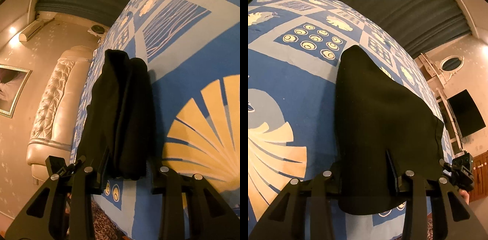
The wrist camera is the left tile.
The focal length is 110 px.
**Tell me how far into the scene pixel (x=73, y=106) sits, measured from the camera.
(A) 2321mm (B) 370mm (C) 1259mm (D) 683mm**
(C)

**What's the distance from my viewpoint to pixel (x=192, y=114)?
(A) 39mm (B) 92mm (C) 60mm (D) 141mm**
(B)

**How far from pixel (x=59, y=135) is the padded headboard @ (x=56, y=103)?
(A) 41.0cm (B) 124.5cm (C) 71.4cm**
(A)

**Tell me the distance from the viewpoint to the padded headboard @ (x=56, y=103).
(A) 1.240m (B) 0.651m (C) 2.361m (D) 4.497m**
(A)

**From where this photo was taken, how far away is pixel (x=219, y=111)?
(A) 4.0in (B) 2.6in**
(B)

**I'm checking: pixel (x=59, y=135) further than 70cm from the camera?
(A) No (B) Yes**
(B)

